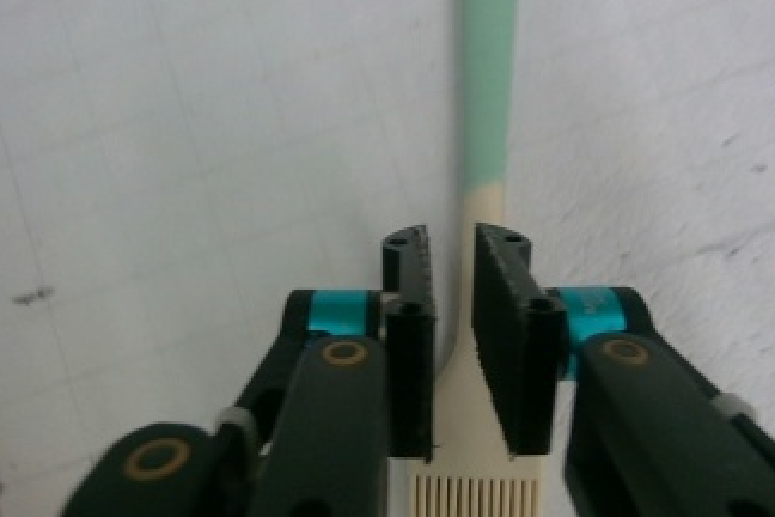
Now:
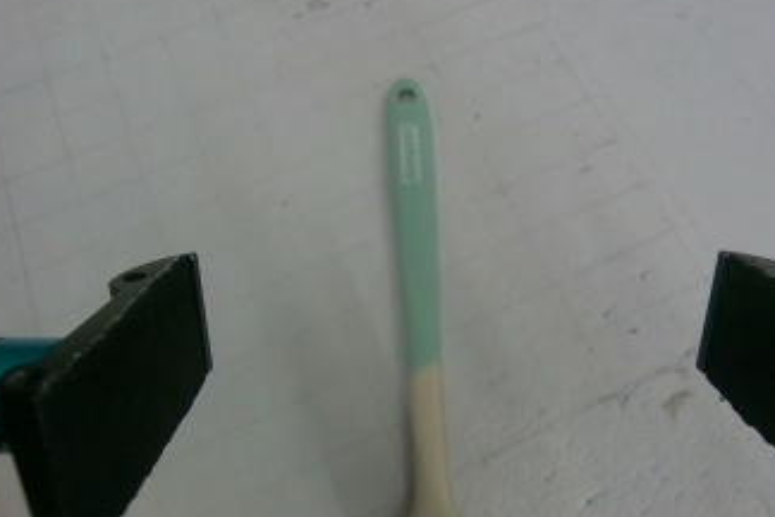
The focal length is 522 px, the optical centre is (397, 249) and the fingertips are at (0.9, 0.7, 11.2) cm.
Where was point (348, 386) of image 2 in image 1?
[383, 202]
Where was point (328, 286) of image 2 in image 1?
[367, 74]
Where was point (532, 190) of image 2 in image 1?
out of view
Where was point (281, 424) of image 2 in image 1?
[297, 241]
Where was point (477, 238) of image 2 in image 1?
[569, 27]
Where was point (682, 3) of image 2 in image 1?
out of view
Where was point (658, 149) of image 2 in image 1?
out of view
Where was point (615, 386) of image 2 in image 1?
[723, 235]
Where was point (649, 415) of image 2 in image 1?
[760, 274]
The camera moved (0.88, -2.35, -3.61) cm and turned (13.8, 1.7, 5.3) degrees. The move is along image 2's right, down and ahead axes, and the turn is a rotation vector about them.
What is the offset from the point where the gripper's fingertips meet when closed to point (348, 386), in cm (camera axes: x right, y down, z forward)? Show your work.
Match in image 1: (383, 202)
Lens distortion: small
Corrected for the turn = (383, 202) rotated by (-13.8, -1.7, -5.3) degrees = (369, 331)
Parallax in y = 331 - 386 = -55 px
Pixels from centre = 331 - 249 = 82 px
Depth = (focal length * move down - pixels from centre * move ahead) / parallax = (522 * (-2.35) - 82 * (-3.61)) / (-55) = (-1226.7 - (-296.02)) / (-55) = -930.68 / (-55) = 16.9 cm
Right of the camera = (x - centre x) * depth / focal length = (348 - 397) * 16.9 / 522 = -1.6 cm
Down from the camera = (y - centre y) * depth / focal length = (386 - 249) * 16.9 / 522 = 4.4 cm
Offset = (right, down, depth) - fingertips = (-1.6, 4.4, 16.9) - (0.9, 0.7, 11.2) = (-2.5, 3.7, 5.7) cm
Between the fingers? no
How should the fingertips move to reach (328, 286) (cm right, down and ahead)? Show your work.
Match in image 1: (367, 74)
Lens distortion: small
Corrected for the turn = (367, 74) rotated by (-13.8, -1.7, -5.3) degrees = (344, 209)
Parallax in y = 209 - 286 = -77 px
Pixels from centre = 209 - 249 = -40 px
Depth = (focal length * move down - pixels from centre * move ahead) / parallax = (522 * (-2.35) - (-40) * (-3.61)) / (-77) = (-1226.7 - 144.4) / (-77) = -1371.1 / (-77) = 17.8 cm
Right of the camera = (x - centre x) * depth / focal length = (328 - 397) * 17.8 / 522 = -2.4 cm
Down from the camera = (y - centre y) * depth / focal length = (286 - 249) * 17.8 / 522 = 1.3 cm
Offset = (right, down, depth) - fingertips = (-2.4, 1.3, 17.8) - (0.9, 0.7, 11.2) = (-3.3, 0.6, 6.6) cm
Between the fingers? no
